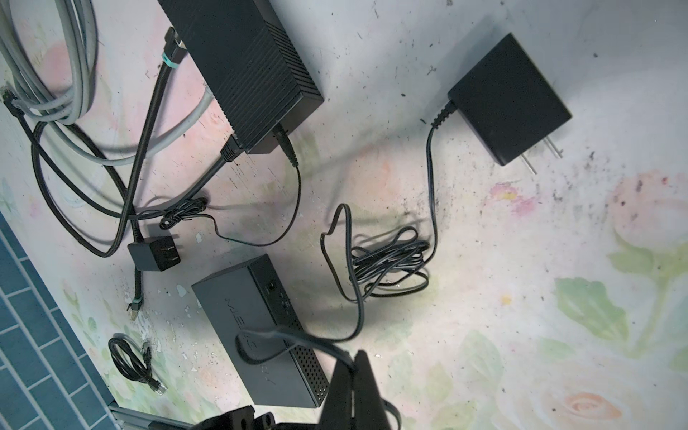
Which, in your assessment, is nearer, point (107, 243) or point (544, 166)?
point (544, 166)

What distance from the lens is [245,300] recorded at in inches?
9.57

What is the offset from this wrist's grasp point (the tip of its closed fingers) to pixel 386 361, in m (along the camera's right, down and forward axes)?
(0.035, 0.071, 0.137)

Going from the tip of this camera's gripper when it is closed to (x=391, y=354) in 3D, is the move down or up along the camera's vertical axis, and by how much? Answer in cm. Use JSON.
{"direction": "down", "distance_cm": 6.3}

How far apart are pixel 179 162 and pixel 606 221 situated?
35.4cm

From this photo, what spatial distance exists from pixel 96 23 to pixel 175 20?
14.9 centimetres

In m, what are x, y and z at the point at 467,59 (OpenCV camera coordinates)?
(0.068, -0.089, 0.139)

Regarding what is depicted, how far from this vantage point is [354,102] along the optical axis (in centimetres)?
17.1

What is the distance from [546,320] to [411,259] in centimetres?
9.7

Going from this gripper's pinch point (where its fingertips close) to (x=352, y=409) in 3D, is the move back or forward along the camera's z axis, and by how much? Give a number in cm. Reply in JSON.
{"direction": "back", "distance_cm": 2.7}

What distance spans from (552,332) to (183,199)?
0.343 m

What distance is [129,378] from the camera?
18.45 inches

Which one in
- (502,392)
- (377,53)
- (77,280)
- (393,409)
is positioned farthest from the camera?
(77,280)

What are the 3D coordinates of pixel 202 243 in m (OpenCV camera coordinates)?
(-0.173, 0.021, 0.283)

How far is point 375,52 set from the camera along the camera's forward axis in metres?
0.157

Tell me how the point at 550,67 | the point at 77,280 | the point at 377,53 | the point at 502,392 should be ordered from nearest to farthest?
the point at 550,67, the point at 377,53, the point at 502,392, the point at 77,280

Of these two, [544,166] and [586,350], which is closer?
[544,166]

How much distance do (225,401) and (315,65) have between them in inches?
17.70

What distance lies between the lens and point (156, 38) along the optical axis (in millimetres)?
219

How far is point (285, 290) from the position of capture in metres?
0.253

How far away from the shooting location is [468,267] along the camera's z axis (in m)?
0.175

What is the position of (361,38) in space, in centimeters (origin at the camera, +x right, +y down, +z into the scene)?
(0.7, -11.3, 15.7)

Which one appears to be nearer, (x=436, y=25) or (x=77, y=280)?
(x=436, y=25)

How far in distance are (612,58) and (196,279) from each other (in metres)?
0.402

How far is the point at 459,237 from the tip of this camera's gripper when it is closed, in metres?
0.118

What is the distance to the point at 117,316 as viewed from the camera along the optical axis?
43.3 cm

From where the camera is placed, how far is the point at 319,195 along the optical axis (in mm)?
204
